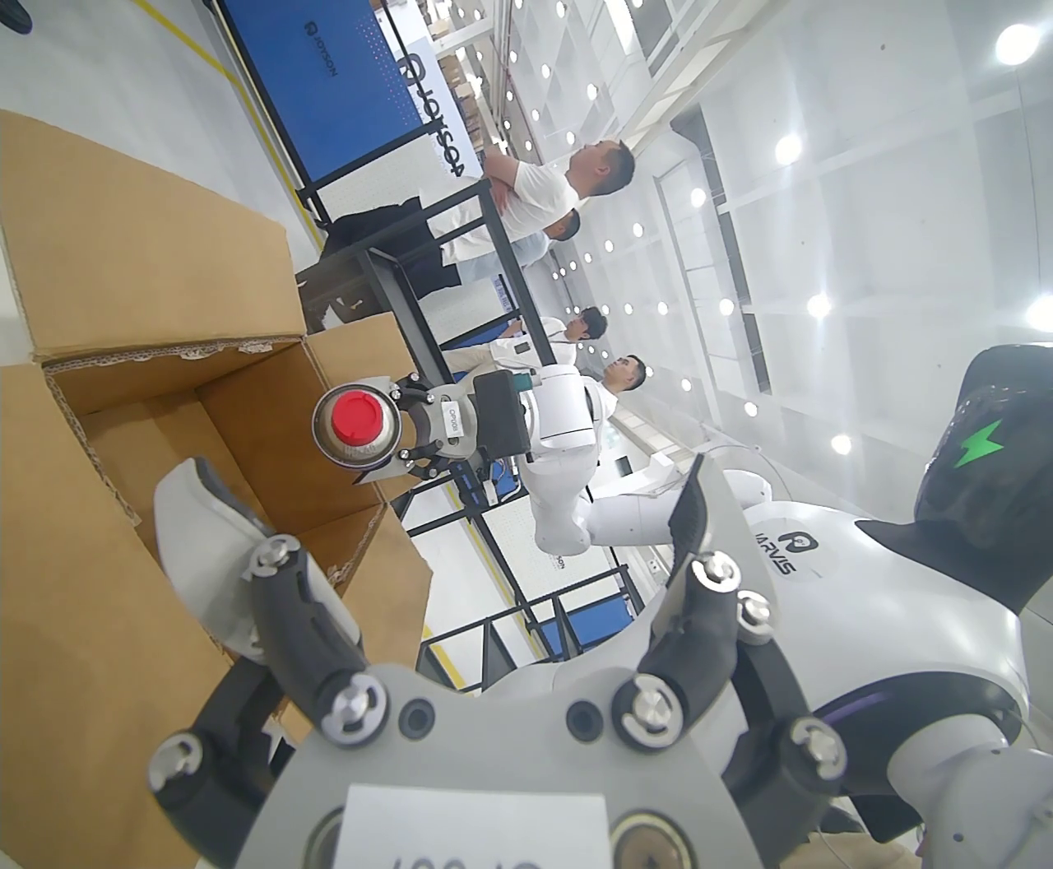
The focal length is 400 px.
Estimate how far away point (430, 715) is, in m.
0.06
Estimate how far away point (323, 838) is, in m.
0.05
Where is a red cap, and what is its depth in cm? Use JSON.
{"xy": [356, 411], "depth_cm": 26.8}
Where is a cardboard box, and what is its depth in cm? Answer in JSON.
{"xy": [159, 299], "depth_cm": 24.3}
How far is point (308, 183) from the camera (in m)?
2.65
